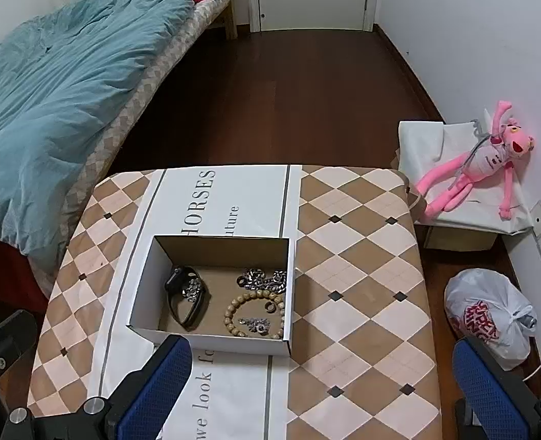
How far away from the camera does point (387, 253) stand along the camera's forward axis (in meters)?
0.405

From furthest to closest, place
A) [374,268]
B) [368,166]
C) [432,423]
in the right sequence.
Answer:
[368,166]
[374,268]
[432,423]

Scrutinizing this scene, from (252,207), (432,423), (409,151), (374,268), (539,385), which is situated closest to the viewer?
(432,423)

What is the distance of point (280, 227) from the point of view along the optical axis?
1.475ft

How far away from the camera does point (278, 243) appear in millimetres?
361

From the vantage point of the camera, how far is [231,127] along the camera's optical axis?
4.470ft

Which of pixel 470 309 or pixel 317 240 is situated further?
pixel 470 309

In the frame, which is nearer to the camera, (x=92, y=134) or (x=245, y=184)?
(x=245, y=184)

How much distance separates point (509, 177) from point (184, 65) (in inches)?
76.15

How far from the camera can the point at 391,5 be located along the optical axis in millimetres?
1596

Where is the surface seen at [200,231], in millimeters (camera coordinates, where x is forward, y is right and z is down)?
(459, -104, 16)

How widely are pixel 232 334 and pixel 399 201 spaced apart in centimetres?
31.2

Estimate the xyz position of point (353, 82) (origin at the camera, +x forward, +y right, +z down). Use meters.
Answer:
(1.544, 0.419, -0.748)

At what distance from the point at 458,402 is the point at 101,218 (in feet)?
2.973

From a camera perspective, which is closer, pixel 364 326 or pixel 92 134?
pixel 364 326

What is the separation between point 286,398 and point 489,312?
54.2 cm

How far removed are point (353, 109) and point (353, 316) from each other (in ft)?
4.087

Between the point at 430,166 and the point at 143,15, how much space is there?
3.887 ft

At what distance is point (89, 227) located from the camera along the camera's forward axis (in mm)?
493

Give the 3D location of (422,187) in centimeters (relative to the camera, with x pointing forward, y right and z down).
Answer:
(78.1, 40.6, -9.6)

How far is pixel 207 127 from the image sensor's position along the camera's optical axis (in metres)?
1.383

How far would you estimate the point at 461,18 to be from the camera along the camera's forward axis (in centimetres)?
85.3

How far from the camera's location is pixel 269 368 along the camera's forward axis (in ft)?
1.090
